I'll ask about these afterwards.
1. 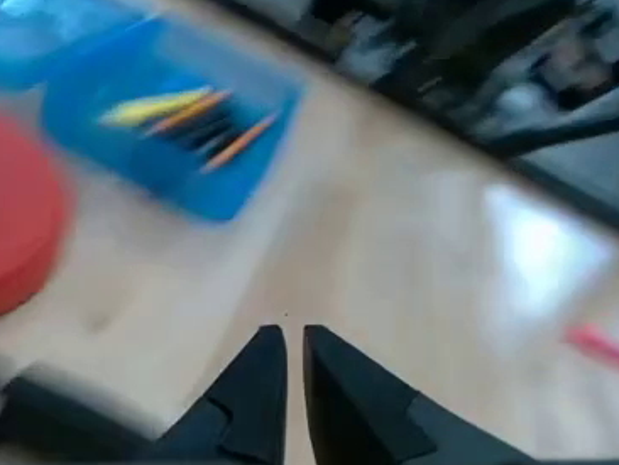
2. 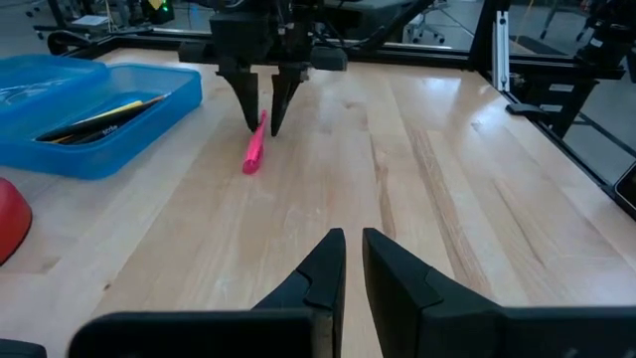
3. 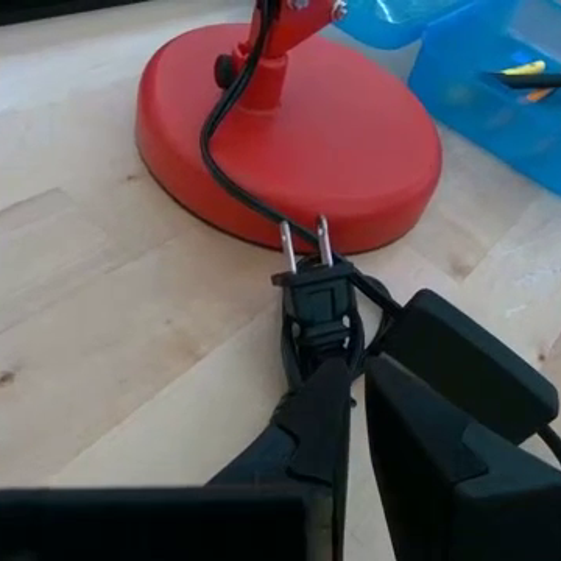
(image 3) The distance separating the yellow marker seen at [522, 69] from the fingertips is 0.34 metres.
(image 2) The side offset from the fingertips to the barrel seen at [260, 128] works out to 0.08 metres to the left.
